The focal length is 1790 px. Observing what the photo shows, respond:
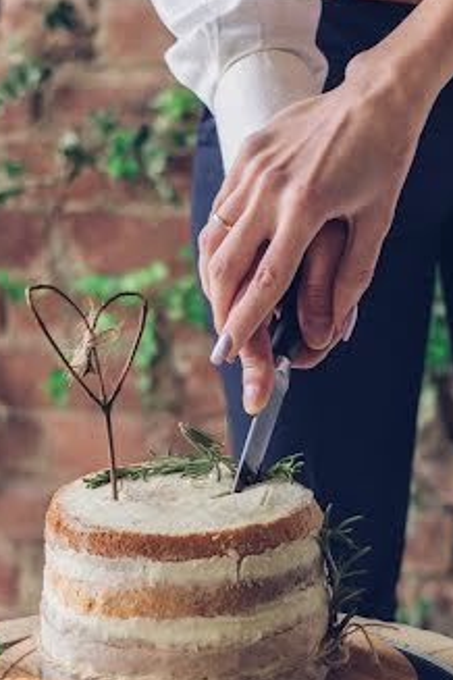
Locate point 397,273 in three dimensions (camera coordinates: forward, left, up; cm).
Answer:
(140, -13, 5)

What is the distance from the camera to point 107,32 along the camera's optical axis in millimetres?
2253

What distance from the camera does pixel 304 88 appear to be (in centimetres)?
131

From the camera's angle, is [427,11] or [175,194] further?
[175,194]

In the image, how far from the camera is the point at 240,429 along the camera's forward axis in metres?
1.45

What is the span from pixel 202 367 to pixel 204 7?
3.34 feet

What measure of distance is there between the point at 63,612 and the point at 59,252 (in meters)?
1.27

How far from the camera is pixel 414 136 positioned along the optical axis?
117cm

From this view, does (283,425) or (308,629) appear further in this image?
(283,425)

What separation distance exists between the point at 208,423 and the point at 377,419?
904 millimetres

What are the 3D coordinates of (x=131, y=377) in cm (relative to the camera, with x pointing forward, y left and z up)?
(231, 12, -5)

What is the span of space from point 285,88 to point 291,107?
12 cm

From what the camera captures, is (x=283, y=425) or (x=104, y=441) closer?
(x=283, y=425)

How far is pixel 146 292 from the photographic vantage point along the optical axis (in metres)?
2.30

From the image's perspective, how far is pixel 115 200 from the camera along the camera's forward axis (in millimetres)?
2290

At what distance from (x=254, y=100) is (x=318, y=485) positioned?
1.05 feet

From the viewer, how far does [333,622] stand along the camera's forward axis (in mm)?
1131

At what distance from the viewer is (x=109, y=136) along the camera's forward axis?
2266 millimetres

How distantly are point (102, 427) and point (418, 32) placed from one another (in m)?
1.26

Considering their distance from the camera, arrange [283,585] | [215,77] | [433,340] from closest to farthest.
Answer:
[283,585] → [215,77] → [433,340]

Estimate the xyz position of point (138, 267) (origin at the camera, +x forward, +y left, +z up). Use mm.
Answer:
(2292, 113, 93)

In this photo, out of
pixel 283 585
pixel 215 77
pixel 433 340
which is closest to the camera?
pixel 283 585

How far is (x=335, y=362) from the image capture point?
4.60 ft
